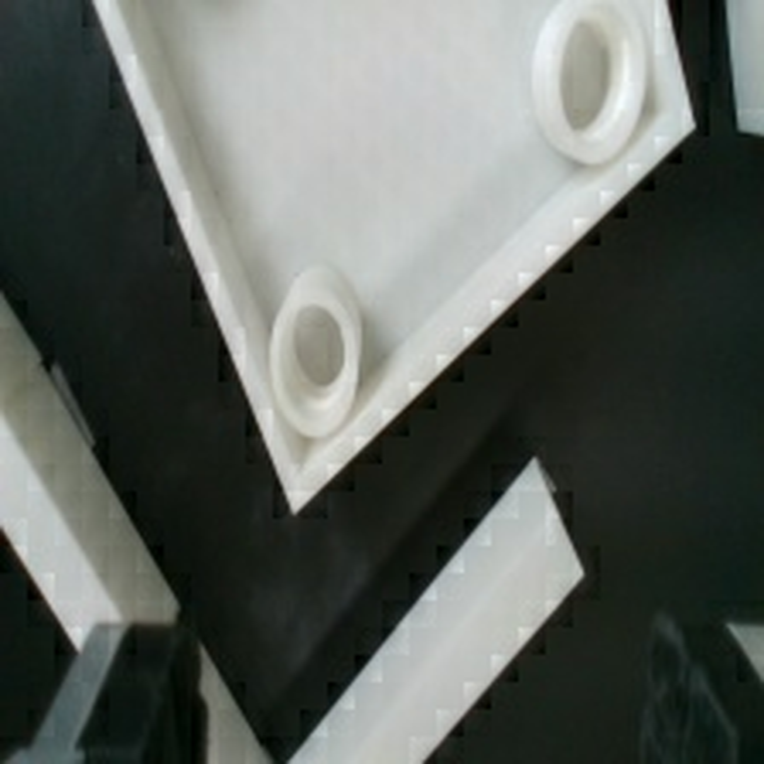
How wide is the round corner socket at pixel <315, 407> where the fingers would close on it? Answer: 3.2 centimeters
